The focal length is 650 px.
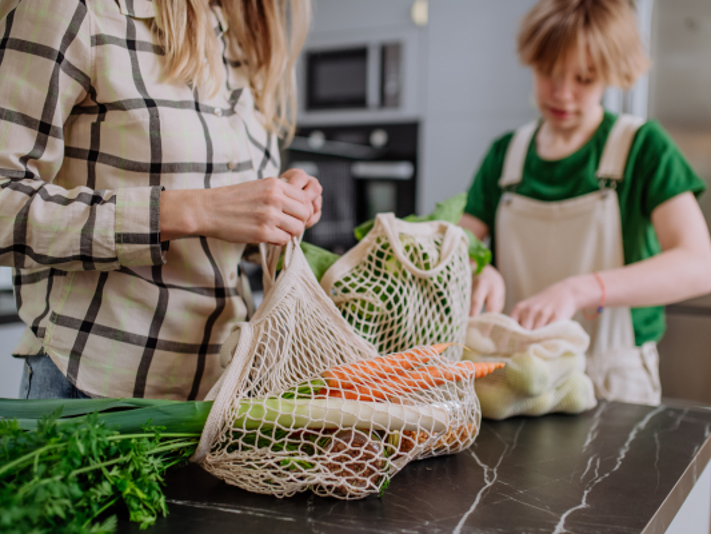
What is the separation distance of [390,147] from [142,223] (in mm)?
2374

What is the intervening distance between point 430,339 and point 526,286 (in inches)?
32.9

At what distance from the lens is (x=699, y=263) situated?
1.23 m

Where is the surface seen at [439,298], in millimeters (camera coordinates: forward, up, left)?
(807, -39, -103)

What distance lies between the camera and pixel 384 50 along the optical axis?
2.92 metres

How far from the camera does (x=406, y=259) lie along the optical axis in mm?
771

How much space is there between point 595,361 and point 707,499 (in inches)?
19.6

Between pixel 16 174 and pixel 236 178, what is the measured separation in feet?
0.86

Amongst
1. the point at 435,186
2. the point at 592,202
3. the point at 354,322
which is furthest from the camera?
the point at 435,186

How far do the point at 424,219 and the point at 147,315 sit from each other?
1.29 ft

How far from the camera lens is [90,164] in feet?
2.42

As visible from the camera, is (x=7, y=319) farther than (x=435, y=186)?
No

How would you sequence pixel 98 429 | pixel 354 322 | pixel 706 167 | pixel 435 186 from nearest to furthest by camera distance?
pixel 98 429
pixel 354 322
pixel 706 167
pixel 435 186

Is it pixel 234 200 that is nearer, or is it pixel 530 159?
pixel 234 200

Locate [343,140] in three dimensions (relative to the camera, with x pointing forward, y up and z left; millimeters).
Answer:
(2970, 573, 55)

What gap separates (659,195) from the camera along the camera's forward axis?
1.32m

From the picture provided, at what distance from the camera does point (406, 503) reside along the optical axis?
0.62 meters

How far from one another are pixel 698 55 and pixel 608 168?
1003 millimetres

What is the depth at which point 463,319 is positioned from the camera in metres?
0.84

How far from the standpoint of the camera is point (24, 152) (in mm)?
655

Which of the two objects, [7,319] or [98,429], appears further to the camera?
[7,319]

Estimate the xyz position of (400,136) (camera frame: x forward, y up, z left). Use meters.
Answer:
(2.92, 0.58, -0.20)

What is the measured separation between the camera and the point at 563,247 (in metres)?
1.54
